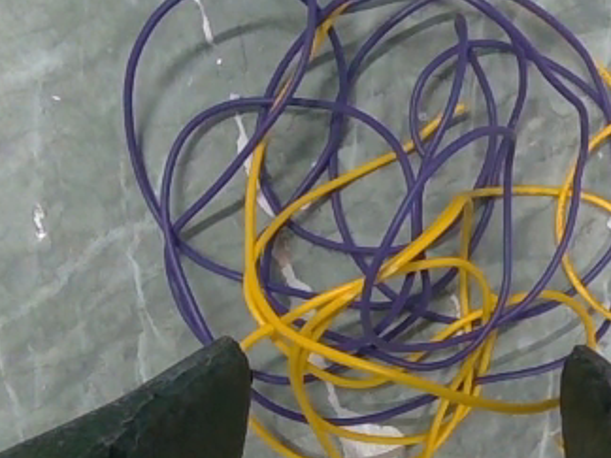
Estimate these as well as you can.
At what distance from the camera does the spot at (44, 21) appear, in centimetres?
That's 19.2 cm.
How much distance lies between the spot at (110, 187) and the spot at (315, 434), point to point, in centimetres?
Around 7.3 cm.
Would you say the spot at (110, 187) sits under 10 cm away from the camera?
No.
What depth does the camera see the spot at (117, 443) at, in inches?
3.8 in from the camera.
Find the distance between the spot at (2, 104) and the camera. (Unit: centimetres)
19.2 cm from the camera.
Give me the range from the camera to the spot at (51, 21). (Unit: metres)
0.192 m.
